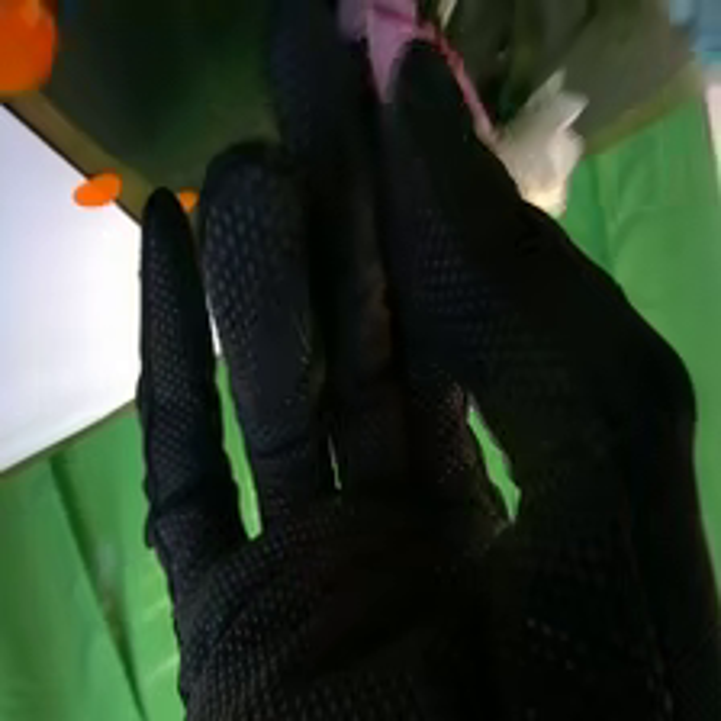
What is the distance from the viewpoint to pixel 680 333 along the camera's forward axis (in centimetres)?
89.8

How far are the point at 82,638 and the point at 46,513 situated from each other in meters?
0.17

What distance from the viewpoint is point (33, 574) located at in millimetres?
789

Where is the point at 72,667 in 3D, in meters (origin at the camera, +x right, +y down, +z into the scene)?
(-0.645, 0.386, 0.798)

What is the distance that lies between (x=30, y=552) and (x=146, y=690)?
30.1 centimetres

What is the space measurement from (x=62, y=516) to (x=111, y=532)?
100 millimetres

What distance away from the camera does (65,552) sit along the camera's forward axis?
2.638 ft

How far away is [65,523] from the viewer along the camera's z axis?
806 millimetres

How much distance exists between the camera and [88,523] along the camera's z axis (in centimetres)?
81.6

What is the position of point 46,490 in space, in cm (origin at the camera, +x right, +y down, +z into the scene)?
(-70.6, 16.6, 80.1)

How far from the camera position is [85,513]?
32.10 inches

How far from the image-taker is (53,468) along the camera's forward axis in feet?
2.64

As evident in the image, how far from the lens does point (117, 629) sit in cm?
81.7

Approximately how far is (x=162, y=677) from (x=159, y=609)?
0.09m
